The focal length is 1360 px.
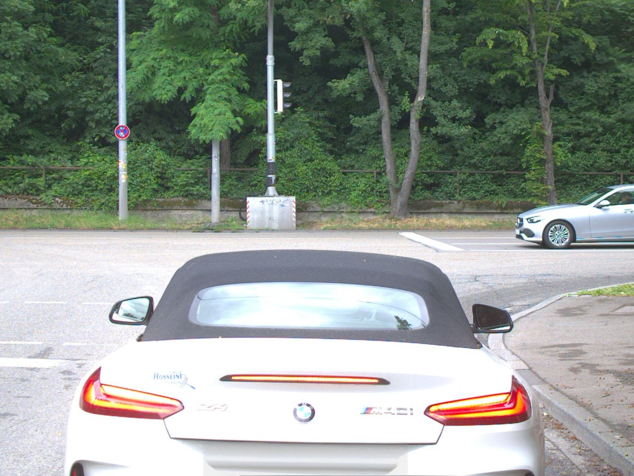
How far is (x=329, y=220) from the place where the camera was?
1601 inches

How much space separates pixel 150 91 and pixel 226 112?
2762mm

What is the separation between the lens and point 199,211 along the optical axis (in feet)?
134

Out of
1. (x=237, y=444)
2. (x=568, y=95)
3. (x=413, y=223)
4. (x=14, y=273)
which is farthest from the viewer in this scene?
(x=568, y=95)

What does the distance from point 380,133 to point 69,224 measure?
33.5 feet

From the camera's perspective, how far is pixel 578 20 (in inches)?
1638

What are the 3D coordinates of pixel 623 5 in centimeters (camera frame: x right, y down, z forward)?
(944, -710, 4172)

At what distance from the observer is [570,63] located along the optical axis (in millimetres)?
41836

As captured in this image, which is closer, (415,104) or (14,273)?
(14,273)

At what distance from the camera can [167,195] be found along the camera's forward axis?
41213 millimetres

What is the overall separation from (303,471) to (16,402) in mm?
5896

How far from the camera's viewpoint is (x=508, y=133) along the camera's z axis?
40.5 m

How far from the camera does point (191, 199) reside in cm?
4086

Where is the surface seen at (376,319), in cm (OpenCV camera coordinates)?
(21, 29, 479)

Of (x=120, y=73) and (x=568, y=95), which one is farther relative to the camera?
(x=568, y=95)

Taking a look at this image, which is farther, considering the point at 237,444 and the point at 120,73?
the point at 120,73

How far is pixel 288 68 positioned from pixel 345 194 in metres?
5.97

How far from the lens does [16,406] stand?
391 inches

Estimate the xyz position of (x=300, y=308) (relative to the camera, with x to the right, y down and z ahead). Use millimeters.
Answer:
(-63, 276, 5398)

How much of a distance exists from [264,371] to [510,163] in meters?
36.7

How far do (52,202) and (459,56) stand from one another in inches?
519

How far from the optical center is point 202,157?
1702 inches

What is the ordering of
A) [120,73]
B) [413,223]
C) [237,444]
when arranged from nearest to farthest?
[237,444]
[413,223]
[120,73]
